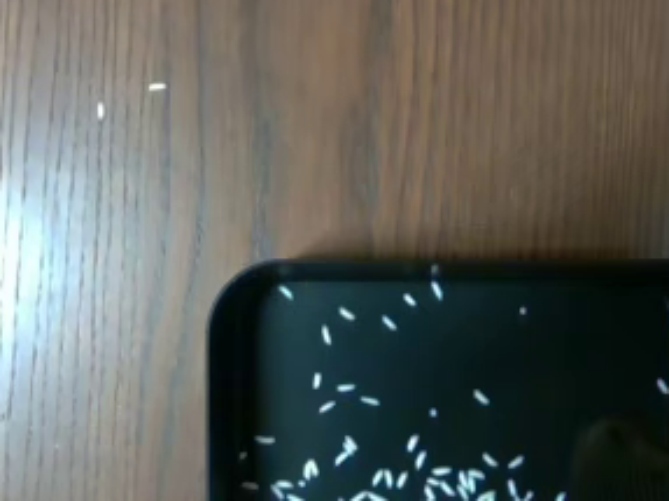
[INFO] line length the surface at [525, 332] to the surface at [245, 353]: 4 in
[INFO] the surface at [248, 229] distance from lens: 12 in
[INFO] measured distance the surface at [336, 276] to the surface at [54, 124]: 5 in
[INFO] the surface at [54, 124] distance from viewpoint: 11 in
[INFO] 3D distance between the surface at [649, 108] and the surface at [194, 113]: 7 in
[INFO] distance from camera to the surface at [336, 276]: 11 in
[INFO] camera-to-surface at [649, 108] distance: 12 in
